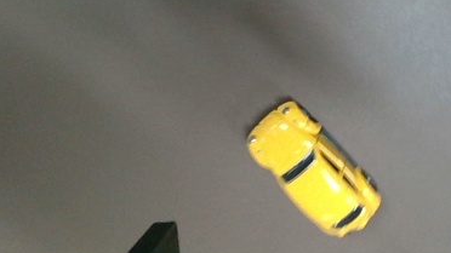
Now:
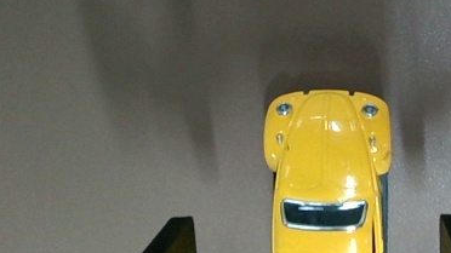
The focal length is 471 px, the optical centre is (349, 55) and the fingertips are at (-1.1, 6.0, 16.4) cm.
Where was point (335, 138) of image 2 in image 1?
[281, 134]
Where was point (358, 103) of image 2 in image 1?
[280, 110]
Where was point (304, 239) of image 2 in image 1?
[299, 182]
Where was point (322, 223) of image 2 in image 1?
[300, 170]
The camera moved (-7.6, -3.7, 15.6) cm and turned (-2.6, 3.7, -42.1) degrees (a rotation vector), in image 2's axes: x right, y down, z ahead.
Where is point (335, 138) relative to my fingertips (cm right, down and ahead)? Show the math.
Same point in image 1: (281, 134)
Lens distortion: small
Corrected for the turn = (281, 134) rotated by (2.6, -3.7, 42.1) degrees = (224, 38)
Disparity in x = 224 - 335 = -111 px
Pixels from centre = 224 - 349 = -125 px
Depth = (focal length * move right - pixels from centre * move ahead) / disparity = (471 * (-7.6) - (-125) * 15.6) / (-111) = (-3579.6 - (-1950)) / (-111) = -1629.6 / (-111) = 14.7 cm
Right of the camera = (x - centre x) * depth / focal length = (335 - 349) * 14.7 / 471 = -0.4 cm
Down from the camera = (y - centre y) * depth / focal length = (138 - 55) * 14.7 / 471 = 2.6 cm
Offset = (right, down, depth) - fingertips = (-0.4, 2.6, 14.7) - (-1.1, 6.0, 16.4) = (0.7, -3.4, -1.7) cm
Would closing now pinch that exact spot? no
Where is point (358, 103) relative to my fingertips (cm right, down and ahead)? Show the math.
Same point in image 1: (280, 110)
Lens distortion: small
Corrected for the turn = (280, 110) rotated by (2.6, -3.7, 42.1) degrees = (240, 19)
Disparity in x = 240 - 358 = -118 px
Pixels from centre = 240 - 349 = -109 px
Depth = (focal length * move right - pixels from centre * move ahead) / disparity = (471 * (-7.6) - (-109) * 15.6) / (-118) = (-3579.6 - (-1700.4)) / (-118) = -1879.2 / (-118) = 15.9 cm
Right of the camera = (x - centre x) * depth / focal length = (358 - 349) * 15.9 / 471 = 0.3 cm
Down from the camera = (y - centre y) * depth / focal length = (103 - 55) * 15.9 / 471 = 1.6 cm
Offset = (right, down, depth) - fingertips = (0.3, 1.6, 15.9) - (-1.1, 6.0, 16.4) = (1.4, -4.4, -0.5) cm
Would closing now pinch that exact spot? no
